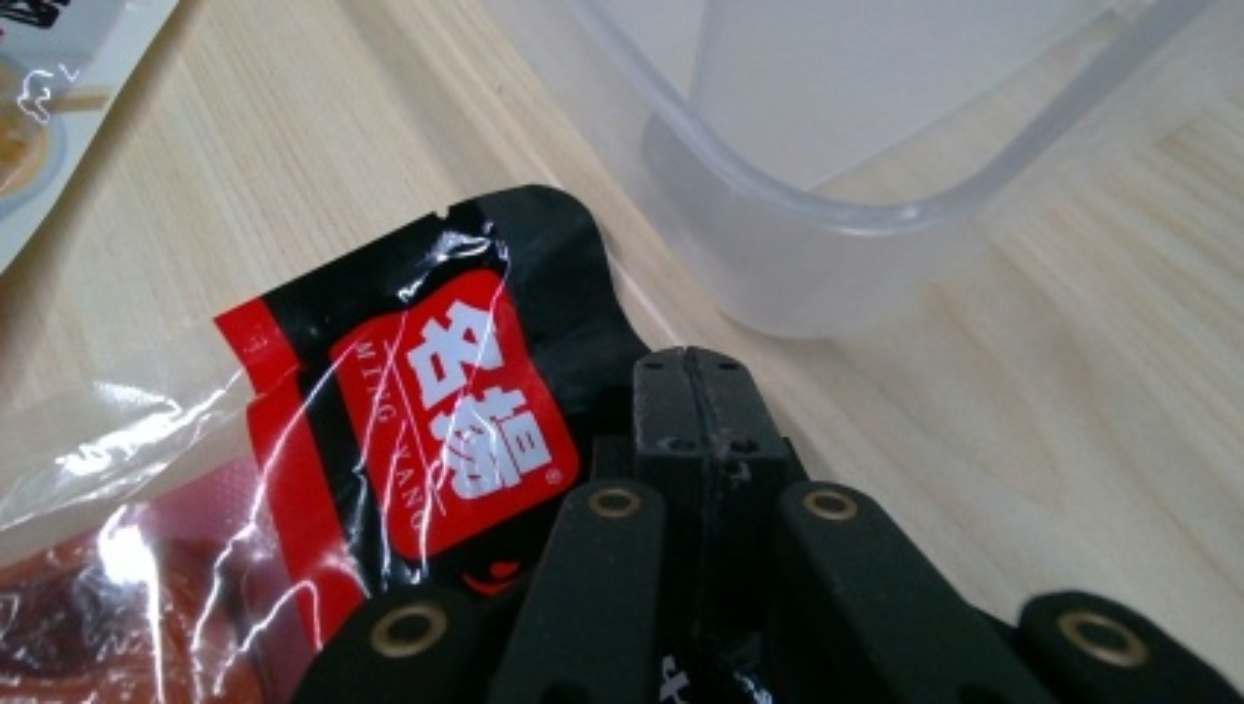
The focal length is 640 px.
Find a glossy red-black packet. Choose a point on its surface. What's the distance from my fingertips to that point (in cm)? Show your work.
Where the fingertips would meet: at (672, 389), depth: about 11.2 cm
Glossy red-black packet: at (438, 359), depth: about 10.9 cm
Forward = object depth - fingertip depth = 10.9 - 11.2 = -0.3 cm
Right of the fingertips: about -4.0 cm
Down from the fingertips: about -0.5 cm
Distance = sqrt(forward^2 + right^2 + down^2) = sqrt((-0.3)^2 + (-4.0)^2 + (-0.5)^2) = 4.0 cm
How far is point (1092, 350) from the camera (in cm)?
11.9
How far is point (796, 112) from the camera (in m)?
0.140
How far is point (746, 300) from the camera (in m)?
0.104
